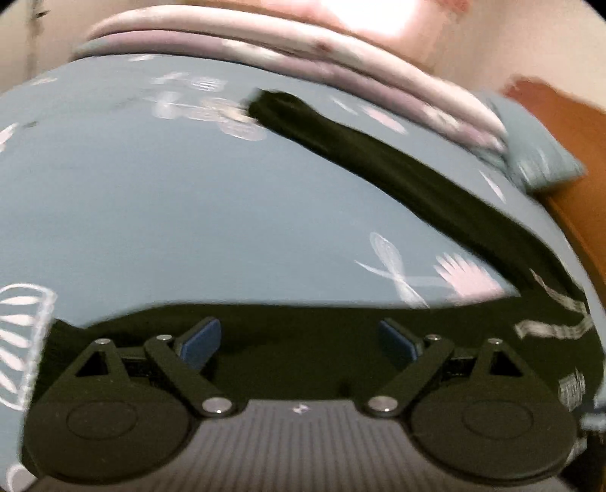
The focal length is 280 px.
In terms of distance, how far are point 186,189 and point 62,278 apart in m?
0.163

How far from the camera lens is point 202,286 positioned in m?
0.216

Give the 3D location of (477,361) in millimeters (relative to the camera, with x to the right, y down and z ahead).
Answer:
(60, 36, 76)

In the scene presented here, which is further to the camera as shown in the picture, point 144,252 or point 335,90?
point 335,90

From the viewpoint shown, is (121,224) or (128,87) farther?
(128,87)

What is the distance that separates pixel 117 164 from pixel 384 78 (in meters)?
0.904

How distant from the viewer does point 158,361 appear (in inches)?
3.03

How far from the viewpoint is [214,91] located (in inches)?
20.08

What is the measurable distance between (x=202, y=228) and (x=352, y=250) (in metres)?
0.157

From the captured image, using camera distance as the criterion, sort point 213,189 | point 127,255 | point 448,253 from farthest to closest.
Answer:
point 448,253 > point 213,189 > point 127,255

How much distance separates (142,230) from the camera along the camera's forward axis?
0.231 m

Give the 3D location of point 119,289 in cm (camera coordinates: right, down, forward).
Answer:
(-14.1, 2.7, 18.7)

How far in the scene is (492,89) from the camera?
147.5 cm

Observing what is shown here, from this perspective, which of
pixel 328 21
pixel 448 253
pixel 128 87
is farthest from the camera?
pixel 328 21

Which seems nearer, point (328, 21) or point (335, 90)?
point (335, 90)

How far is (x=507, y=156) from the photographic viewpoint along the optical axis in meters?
0.917

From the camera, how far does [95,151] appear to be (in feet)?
0.919

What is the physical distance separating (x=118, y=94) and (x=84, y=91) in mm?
108

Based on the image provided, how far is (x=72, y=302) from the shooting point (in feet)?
0.538

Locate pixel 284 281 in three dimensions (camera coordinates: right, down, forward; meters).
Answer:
(-0.014, 0.023, 0.246)

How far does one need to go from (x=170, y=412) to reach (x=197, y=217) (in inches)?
9.17

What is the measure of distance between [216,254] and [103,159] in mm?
212

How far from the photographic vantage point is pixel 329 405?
61 mm
